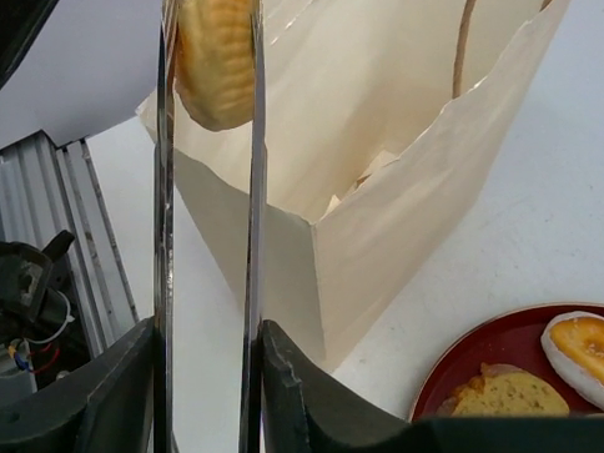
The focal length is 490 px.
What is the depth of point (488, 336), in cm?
45.5
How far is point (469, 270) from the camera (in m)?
0.495
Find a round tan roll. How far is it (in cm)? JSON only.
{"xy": [214, 68], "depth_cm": 14.4}
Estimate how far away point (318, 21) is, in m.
0.342
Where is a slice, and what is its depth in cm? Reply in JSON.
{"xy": [506, 389], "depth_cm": 41.6}
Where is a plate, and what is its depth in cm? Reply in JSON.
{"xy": [508, 340], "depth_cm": 45.2}
